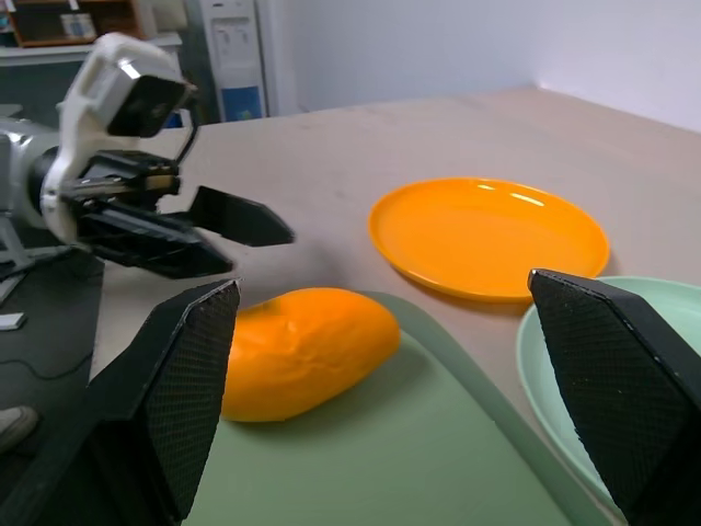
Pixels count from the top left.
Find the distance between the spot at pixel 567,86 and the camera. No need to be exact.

About 77cm.

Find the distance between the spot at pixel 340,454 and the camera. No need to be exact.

About 21cm.

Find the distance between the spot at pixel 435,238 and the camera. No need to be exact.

About 37cm.

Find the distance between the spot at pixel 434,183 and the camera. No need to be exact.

About 43cm.

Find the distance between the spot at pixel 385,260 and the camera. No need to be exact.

About 35cm.

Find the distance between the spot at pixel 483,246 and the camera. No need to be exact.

About 36cm.

